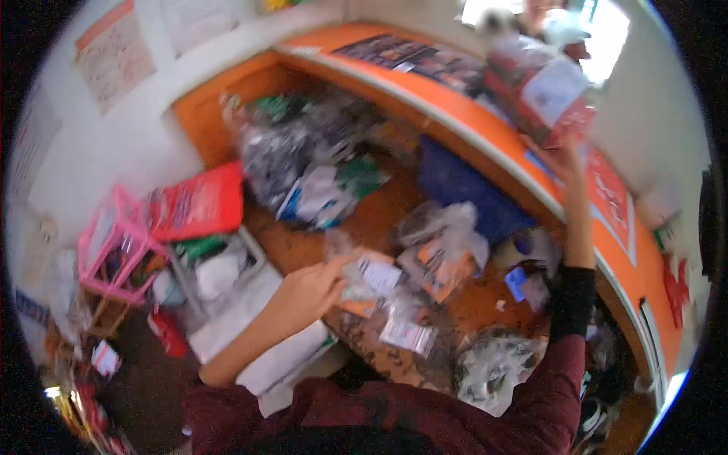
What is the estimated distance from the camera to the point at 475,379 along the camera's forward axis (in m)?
0.49

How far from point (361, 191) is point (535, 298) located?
2.287ft

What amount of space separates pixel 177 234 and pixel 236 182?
26.9 cm

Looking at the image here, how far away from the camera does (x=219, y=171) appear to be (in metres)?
0.64

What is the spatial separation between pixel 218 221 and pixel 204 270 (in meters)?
0.16

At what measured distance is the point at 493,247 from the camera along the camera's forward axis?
62.0 cm

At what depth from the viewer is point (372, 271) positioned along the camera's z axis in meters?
0.59

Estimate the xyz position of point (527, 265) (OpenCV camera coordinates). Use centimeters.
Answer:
(56.3, 14.2, 64.6)

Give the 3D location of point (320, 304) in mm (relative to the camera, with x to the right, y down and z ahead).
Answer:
(-53, 100, 274)

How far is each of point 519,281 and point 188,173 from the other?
3.813ft

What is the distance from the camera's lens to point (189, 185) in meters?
0.60

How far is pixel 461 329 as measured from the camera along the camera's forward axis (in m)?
0.63

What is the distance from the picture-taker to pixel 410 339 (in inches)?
23.20

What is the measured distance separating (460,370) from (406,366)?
0.526 ft

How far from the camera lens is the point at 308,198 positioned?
0.68 m

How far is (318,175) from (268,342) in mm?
577

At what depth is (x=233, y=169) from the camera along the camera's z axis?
2.120 feet

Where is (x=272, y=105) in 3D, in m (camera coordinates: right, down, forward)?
(-0.294, -0.384, 0.637)
